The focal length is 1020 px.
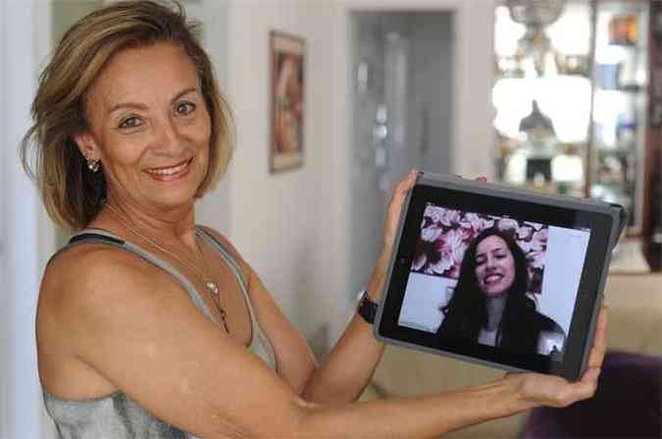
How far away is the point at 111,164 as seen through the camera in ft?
4.48

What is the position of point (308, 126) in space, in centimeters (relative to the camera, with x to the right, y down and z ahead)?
(-13, -55, 602)

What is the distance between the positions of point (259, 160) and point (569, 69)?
3.22 metres

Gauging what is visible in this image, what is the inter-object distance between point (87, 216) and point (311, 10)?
4.56 m

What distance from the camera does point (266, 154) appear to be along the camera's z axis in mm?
4906

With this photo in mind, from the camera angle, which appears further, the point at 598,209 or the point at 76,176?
the point at 76,176

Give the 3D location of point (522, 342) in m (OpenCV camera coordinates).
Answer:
(0.23, 0.15, 1.24)

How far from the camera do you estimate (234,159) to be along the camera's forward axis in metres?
4.35

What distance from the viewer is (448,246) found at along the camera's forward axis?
4.20 ft

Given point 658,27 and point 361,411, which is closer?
point 361,411

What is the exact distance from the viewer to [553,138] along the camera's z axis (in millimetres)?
7215

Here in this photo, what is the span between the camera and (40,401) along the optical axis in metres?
3.02

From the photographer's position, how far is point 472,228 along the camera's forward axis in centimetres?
127

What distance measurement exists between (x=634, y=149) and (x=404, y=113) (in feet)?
6.65

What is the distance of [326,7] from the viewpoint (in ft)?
20.4

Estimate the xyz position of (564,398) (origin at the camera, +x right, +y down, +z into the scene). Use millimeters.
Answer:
(274, 210, 1199)

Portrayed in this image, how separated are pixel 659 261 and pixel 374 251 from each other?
2.14 meters

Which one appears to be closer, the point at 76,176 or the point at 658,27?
the point at 76,176

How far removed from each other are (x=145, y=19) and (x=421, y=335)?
21.3 inches

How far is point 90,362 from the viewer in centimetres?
121

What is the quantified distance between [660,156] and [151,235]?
6627 millimetres

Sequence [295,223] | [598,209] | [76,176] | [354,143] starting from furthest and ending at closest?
[354,143] > [295,223] > [76,176] > [598,209]

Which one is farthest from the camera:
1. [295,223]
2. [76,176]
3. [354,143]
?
[354,143]
